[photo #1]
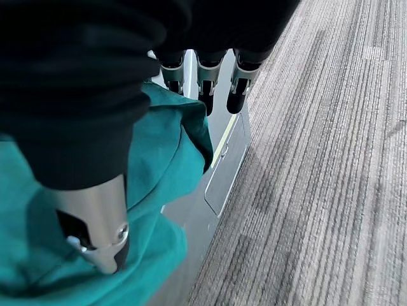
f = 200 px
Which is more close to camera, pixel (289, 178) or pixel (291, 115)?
Pixel (289, 178) sits closer.

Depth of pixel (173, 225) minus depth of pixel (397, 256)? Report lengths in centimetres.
Something like -12.0 cm.

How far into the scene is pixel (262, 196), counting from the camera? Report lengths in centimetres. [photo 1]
Roughly 34.8 cm from the viewpoint.

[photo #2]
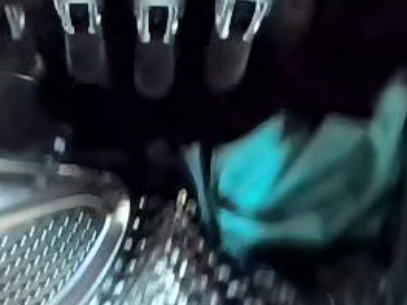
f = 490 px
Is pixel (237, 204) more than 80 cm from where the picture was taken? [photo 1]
No

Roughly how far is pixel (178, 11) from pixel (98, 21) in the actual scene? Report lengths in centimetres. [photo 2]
Around 2.2 cm, point to point.

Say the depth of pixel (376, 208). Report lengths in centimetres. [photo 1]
I'd say 28.7 cm.

